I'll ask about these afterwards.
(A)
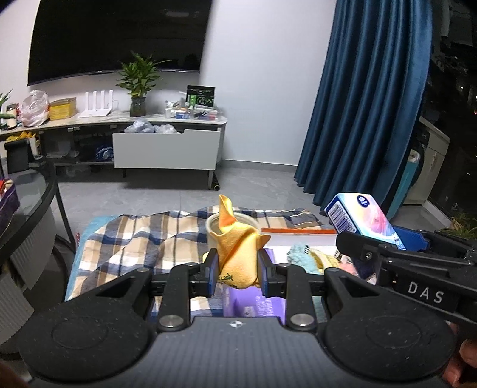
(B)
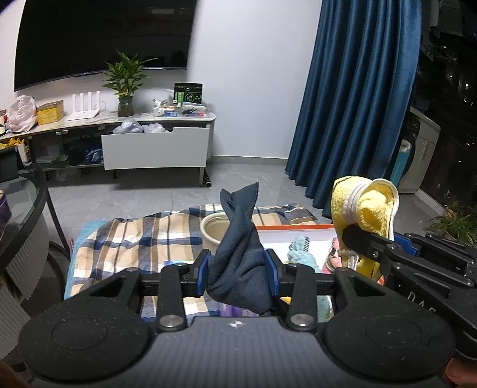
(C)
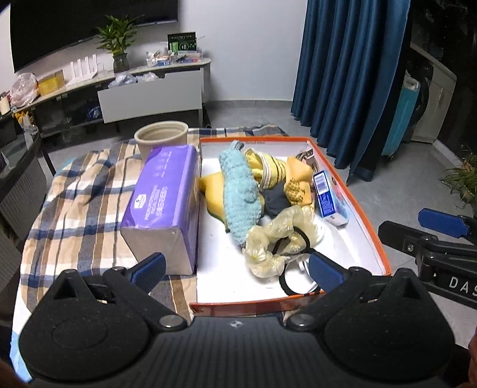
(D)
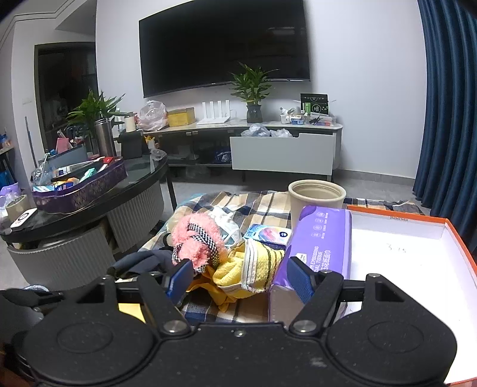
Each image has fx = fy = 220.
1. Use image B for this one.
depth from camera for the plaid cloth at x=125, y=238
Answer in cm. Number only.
42.7
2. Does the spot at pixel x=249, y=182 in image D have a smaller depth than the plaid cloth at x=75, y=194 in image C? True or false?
false
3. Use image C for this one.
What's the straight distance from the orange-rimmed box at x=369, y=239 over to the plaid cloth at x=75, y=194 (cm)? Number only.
51.6
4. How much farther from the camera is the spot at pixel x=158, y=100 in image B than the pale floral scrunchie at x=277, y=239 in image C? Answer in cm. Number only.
94.6
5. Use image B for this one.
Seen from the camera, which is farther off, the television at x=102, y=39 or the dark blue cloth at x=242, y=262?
television
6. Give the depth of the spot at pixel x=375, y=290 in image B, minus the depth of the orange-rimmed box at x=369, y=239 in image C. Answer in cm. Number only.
-19.8
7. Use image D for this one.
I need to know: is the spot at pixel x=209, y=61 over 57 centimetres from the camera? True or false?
true
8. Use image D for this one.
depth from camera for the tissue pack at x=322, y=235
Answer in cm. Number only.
22.7
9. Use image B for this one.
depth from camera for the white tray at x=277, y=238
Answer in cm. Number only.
47.7
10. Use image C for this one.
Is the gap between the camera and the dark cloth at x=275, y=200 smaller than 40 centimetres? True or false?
true
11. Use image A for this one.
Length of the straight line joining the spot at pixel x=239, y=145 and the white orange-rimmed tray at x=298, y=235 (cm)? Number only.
139.3
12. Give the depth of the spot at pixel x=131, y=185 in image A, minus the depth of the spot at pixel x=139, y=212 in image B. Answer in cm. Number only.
21.9
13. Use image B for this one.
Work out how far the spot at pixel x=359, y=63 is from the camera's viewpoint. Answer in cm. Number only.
91.2
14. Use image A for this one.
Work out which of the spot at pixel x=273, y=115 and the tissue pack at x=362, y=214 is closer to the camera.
tissue pack at x=362, y=214
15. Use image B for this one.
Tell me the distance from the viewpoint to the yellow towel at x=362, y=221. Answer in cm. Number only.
13.3
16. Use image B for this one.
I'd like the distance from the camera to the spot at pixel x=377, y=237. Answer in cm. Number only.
13.2
